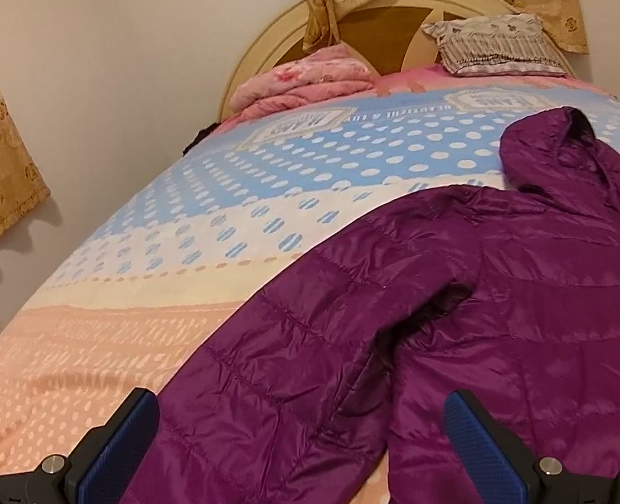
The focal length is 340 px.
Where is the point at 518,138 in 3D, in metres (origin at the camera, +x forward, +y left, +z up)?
(0.414, -0.301, 0.172)

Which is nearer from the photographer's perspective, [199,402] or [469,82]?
[199,402]

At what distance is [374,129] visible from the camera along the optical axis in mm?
709

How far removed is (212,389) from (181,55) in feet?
6.730

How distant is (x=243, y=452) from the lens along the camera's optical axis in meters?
0.178

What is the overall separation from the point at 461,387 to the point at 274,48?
5.888ft

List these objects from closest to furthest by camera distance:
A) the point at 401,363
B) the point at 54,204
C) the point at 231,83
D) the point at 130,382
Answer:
the point at 401,363 < the point at 130,382 < the point at 54,204 < the point at 231,83

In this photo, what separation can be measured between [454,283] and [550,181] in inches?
8.91

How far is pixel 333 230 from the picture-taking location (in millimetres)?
392

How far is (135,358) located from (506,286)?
337 mm

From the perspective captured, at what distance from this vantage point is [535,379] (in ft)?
0.512

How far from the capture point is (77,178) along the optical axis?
1.435 meters

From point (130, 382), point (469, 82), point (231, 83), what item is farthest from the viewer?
point (231, 83)

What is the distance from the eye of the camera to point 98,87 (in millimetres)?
1528

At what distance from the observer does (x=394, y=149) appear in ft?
1.875

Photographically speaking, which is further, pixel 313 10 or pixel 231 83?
pixel 231 83

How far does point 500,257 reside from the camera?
24.8 centimetres

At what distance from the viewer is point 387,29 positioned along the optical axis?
1.362 meters

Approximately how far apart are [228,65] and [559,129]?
173.9 cm

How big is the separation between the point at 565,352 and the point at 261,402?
19.8 centimetres

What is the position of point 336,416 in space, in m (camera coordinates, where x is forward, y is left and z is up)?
(0.173, -0.015, -0.090)

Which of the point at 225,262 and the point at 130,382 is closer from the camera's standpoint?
the point at 130,382

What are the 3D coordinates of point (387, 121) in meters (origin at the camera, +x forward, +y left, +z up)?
(0.748, -0.179, 0.307)
